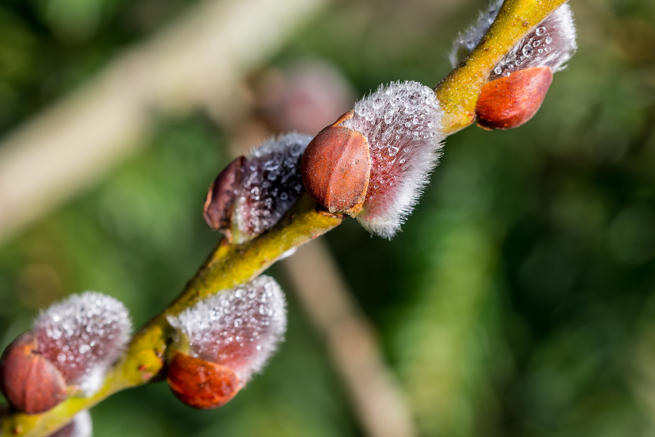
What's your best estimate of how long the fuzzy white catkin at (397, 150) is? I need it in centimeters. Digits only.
1.4
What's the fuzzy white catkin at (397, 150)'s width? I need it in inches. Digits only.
0.4
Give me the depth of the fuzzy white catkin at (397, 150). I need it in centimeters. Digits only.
8.9
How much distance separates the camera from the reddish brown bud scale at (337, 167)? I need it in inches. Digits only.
3.3
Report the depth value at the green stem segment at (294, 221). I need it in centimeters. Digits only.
9.2
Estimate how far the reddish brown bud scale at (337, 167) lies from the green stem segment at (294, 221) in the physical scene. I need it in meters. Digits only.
0.010
